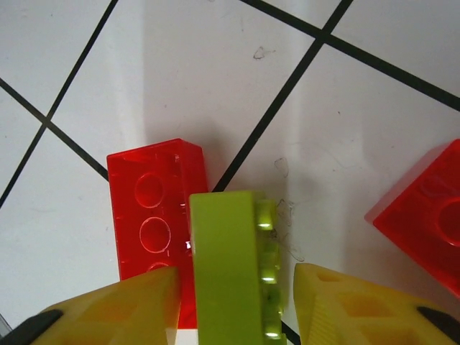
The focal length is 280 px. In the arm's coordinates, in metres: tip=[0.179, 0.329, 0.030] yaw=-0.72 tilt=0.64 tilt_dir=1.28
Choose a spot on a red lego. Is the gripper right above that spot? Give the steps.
Red lego: at (154, 179)
Spot straight below the gripper: (236, 280)
Gap right in the image ≈ -0.029 m
Gap up in the image ≈ 0.034 m
Image right, in the arm's axes = (cos(yaw), sin(yaw)) = (cos(-0.72), sin(-0.72)) = (0.752, -0.659)
Image up, in the arm's axes = (-sin(yaw), cos(yaw)) = (0.659, 0.752)
Move = gap right × image right + gap up × image up = -0.029 × (0.752, -0.659) + 0.034 × (0.659, 0.752) = (0.001, 0.045) m
New position = tip + move = (0.179, 0.329) + (0.001, 0.045) = (0.180, 0.374) m
Length of the move = √(0.001² + 0.045²) = 0.045 m
Lined up (within 0.02 m)? 0.045 ≥ 0.02, so no
